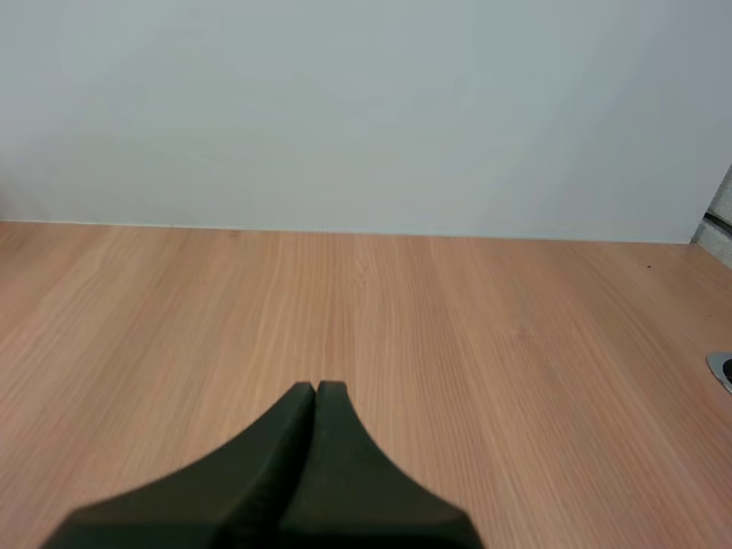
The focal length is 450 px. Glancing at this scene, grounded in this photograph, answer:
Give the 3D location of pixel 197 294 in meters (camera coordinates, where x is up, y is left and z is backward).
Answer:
(-0.014, 0.153, -0.394)

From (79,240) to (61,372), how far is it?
19.6 centimetres

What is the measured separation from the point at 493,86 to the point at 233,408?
365 mm

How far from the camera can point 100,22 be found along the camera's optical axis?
37.4 cm

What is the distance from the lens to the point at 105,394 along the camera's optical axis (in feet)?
0.978

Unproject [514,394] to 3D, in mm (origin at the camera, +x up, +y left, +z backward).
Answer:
(-84, -106, -322)

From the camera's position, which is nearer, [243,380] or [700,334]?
[243,380]

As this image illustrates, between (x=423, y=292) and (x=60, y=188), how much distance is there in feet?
1.289

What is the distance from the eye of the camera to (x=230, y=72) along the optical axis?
402 mm

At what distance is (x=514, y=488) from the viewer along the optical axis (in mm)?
261

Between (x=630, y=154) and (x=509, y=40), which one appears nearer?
(x=509, y=40)

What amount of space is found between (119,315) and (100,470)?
14.6 cm

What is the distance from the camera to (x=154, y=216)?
0.482 m

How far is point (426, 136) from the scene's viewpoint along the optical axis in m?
0.446

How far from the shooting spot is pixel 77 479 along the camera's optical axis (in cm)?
24.9

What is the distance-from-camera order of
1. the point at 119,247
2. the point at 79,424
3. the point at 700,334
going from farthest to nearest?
the point at 119,247 → the point at 700,334 → the point at 79,424

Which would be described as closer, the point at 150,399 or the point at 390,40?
the point at 150,399

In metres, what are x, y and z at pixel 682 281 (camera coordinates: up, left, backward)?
(-0.003, -0.330, -0.462)

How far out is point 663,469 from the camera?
0.277 m

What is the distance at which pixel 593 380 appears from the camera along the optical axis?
0.338 m

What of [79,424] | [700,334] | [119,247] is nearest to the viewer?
[79,424]

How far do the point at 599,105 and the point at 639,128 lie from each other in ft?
0.180

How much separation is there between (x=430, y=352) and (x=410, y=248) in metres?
0.159
